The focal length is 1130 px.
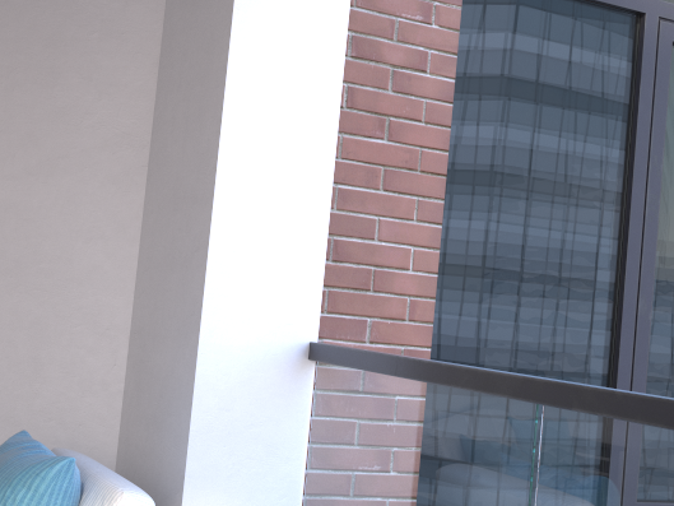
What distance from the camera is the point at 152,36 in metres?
3.54

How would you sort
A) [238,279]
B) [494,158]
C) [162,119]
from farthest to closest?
[494,158] > [162,119] > [238,279]

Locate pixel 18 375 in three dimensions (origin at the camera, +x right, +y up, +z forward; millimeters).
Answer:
(-1022, -393, 3582)

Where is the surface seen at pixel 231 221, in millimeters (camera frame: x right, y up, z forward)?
(-283, 85, 3006)

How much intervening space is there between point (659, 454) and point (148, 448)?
5.46 feet

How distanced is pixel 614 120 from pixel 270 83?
4.94ft

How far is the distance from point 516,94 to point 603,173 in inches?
17.6

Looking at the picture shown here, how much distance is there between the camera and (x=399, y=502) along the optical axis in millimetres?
2673

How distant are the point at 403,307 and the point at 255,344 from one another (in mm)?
474

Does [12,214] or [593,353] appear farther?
[593,353]

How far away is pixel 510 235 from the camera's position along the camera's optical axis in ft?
12.5

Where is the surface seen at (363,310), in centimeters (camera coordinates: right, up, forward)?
(7, -16, 320)

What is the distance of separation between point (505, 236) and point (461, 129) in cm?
39

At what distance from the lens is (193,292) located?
9.97 feet

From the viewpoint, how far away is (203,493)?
297cm

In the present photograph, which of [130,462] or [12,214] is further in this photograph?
[12,214]

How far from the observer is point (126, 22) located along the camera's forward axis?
357cm

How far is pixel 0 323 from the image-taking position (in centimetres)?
362

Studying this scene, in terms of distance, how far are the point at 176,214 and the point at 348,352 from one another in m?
0.68

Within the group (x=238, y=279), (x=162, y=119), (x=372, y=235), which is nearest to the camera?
(x=238, y=279)

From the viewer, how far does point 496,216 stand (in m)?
3.79

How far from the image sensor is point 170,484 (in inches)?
119

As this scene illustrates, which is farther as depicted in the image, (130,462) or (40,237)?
(40,237)
